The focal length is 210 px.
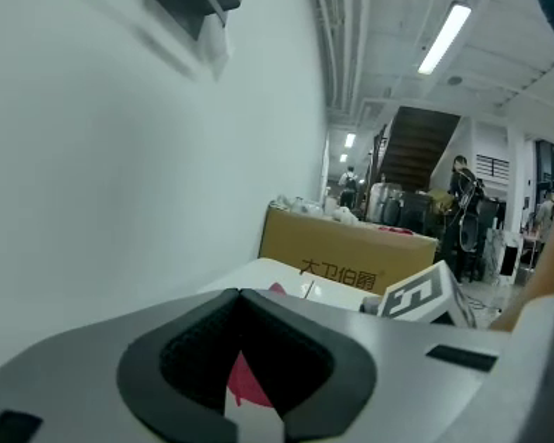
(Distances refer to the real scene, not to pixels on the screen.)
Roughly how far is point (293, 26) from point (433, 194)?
331.5 cm

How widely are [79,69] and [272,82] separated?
741mm

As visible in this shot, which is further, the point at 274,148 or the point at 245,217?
the point at 274,148

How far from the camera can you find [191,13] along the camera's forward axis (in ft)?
0.869

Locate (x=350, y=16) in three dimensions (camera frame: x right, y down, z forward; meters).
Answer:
(0.754, -1.774, 1.366)

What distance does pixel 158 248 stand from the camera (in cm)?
37.2

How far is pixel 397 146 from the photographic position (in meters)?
3.899

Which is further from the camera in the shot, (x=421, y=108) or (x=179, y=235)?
(x=421, y=108)

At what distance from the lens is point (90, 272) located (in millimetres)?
239

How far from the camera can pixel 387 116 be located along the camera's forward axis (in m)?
3.508

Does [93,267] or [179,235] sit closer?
[93,267]

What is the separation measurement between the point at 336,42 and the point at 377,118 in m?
2.254

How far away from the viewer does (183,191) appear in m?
0.406

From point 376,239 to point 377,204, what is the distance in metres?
3.515

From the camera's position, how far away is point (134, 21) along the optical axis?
0.177 meters

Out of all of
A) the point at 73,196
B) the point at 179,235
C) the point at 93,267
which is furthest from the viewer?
the point at 179,235

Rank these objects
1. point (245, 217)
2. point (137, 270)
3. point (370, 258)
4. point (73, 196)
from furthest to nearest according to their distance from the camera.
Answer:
1. point (370, 258)
2. point (245, 217)
3. point (137, 270)
4. point (73, 196)

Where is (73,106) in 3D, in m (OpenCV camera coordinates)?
(-0.234, -0.128, 0.155)

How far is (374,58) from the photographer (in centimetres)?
226.4

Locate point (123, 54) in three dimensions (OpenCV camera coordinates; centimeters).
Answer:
(-20.5, -22.5, 18.6)

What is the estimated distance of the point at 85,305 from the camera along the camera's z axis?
0.237 metres

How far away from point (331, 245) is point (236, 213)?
18.29 inches

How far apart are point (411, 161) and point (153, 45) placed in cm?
496.1
